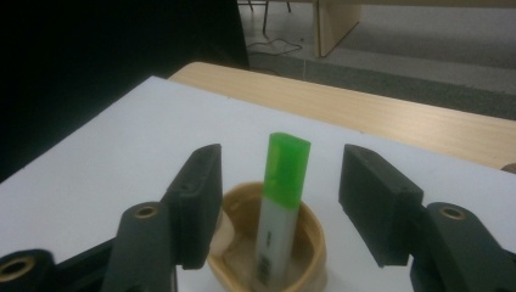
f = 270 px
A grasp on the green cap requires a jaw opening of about 2 centimeters.
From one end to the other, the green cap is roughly 4 centimeters.
